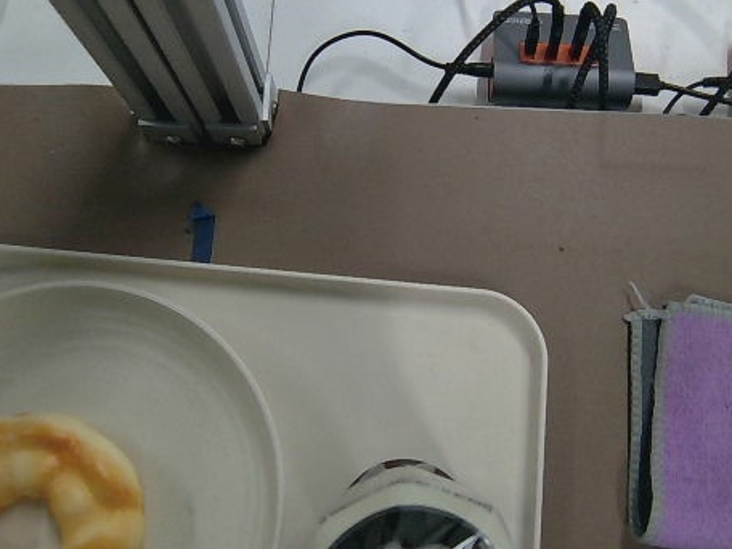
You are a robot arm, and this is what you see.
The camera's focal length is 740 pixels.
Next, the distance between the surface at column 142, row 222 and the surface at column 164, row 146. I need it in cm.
Approx. 4.2 cm

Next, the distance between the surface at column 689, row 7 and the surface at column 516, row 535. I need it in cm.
Approx. 39.6 cm

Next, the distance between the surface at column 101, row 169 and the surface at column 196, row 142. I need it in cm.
Approx. 5.3 cm

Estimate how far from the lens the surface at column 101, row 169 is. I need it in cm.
Approx. 39.6 cm

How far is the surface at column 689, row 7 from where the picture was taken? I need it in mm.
Approx. 523 mm

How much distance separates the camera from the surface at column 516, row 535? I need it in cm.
Approx. 35.0 cm

